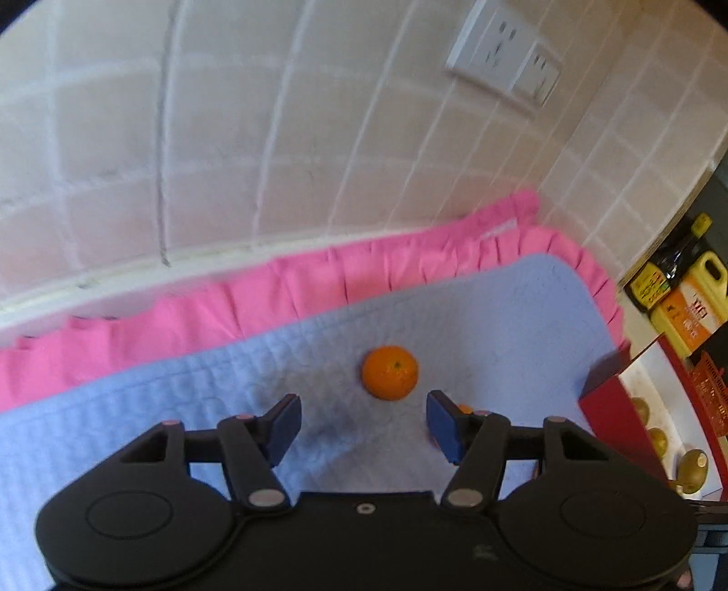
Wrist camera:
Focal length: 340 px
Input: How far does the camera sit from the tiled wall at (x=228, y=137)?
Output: I'd estimate 18.6 centimeters.
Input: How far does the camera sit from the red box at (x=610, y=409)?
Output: I'd estimate 28.3 centimeters.
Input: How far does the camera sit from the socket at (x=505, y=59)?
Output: I'd estimate 22.2 centimeters.
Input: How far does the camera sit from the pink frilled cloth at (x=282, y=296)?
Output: I'd estimate 26.3 centimeters.
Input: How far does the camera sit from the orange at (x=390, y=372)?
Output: I'd estimate 23.8 centimeters.
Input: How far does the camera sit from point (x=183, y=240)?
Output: I'd estimate 22.9 centimeters.
